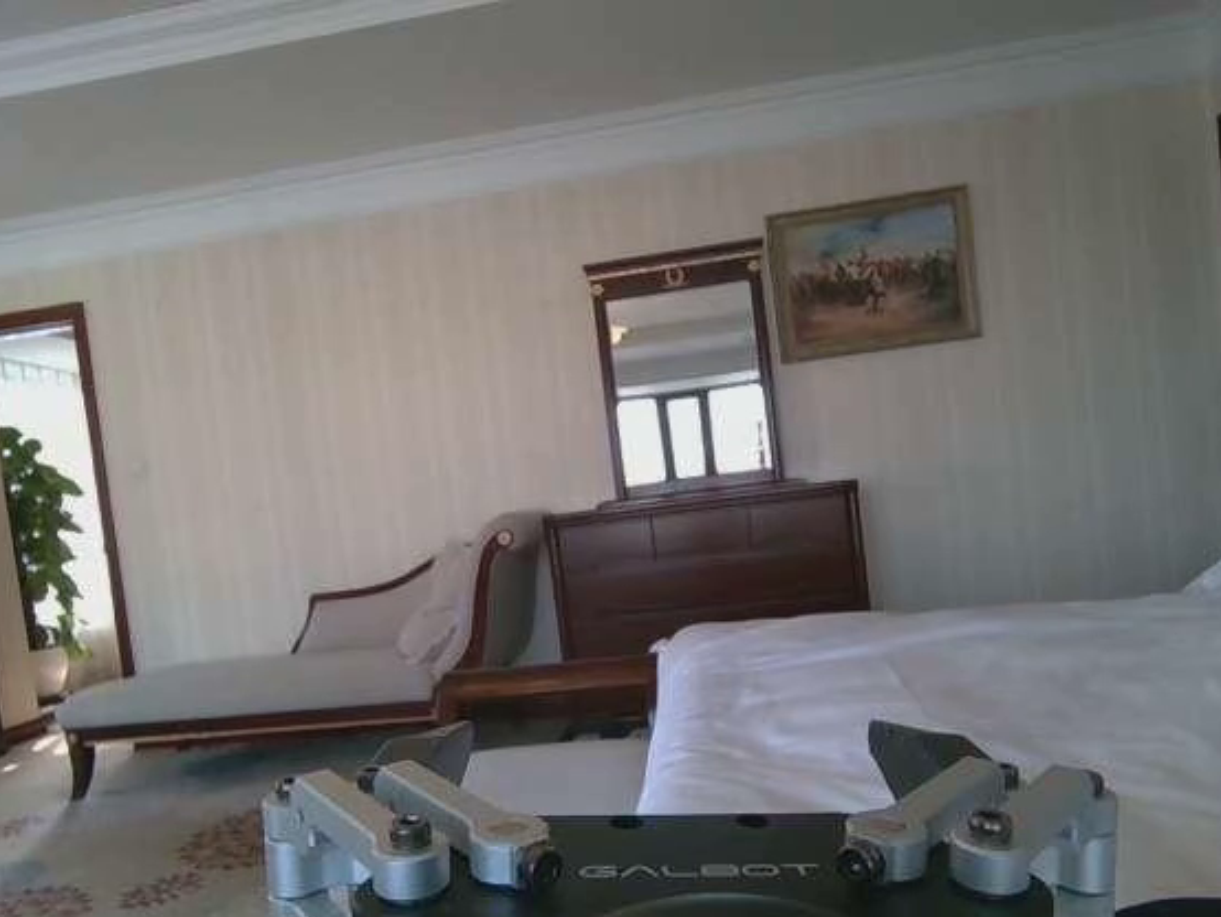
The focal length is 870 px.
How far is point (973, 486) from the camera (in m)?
3.531
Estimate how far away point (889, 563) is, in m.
3.593
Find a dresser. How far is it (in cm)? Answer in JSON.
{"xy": [644, 567], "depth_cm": 323.0}
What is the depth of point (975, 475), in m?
3.527
